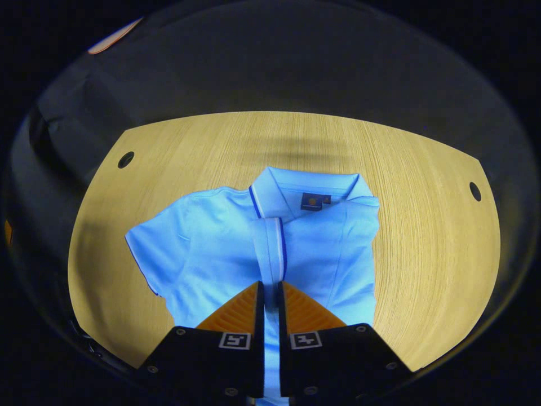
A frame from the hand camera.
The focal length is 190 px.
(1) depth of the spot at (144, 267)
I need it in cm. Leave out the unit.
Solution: 20.6
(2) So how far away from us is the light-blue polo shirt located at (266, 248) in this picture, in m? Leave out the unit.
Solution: 0.159
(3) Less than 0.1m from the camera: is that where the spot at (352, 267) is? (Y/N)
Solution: N.
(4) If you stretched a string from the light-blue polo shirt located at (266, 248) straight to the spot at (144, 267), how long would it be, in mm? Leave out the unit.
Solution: 201
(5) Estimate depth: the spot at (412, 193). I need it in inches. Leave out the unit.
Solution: 9.5
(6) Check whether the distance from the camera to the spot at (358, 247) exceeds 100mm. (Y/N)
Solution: Y.
